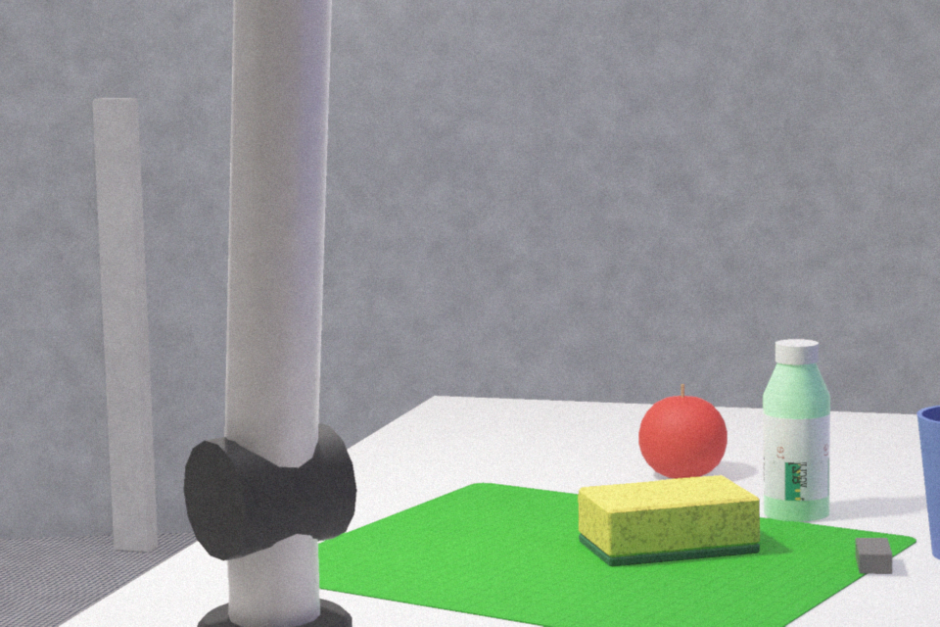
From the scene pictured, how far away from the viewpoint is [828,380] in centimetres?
493.9

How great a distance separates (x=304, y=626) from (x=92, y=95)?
3712 mm

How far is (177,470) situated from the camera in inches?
192.30

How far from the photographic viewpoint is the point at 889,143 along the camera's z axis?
4.861 m

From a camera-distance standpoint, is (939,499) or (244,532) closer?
(244,532)

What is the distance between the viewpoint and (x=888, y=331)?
194.06 inches

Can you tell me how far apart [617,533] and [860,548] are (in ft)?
0.518

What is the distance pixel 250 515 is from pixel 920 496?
63.1 cm

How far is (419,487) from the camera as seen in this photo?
1.634 metres

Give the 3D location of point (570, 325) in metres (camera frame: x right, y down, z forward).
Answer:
(0.231, 0.028, 4.884)

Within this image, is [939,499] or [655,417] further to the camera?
[655,417]

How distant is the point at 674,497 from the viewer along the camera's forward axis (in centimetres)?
142.0

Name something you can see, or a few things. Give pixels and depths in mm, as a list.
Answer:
- bottle [796, 436]: 1493 mm

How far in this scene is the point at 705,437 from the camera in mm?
1611

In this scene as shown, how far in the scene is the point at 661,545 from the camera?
4.602 ft

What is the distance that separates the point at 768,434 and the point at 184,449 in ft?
11.443

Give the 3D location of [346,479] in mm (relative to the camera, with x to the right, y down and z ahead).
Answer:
(-68, 92, 1171)

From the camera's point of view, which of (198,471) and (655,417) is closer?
(198,471)
